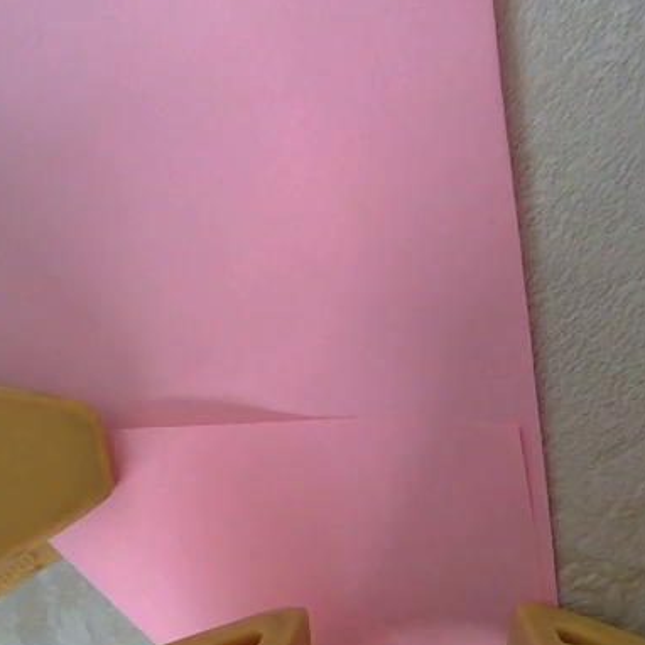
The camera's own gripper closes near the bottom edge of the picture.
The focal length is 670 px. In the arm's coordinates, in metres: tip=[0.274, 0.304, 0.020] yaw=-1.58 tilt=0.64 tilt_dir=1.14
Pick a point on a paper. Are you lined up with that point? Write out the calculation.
Paper: pixel (384, 525)
Where the gripper would land if lowered straight down: (432, 619)
Gap right in the image ≈ -0.008 m
Gap up in the image ≈ 0.014 m
Image right, in the arm's axes = (cos(yaw), sin(yaw)) = (cos(-1.58), sin(-1.58)) = (-0.009, -1.000)
Image up, in the arm's axes = (-sin(yaw), cos(yaw)) = (1.000, -0.009)
Move = gap right × image right + gap up × image up = -0.008 × (-0.009, -1.000) + 0.014 × (1.000, -0.009) = (0.014, 0.008) m
Target = tip + move = (0.274, 0.304) + (0.014, 0.008) = (0.288, 0.312) m
Length of the move = √(0.014² + 0.008²) = 0.016 m
Lined up (within 0.02 m)? 0.016 < 0.02, so yes
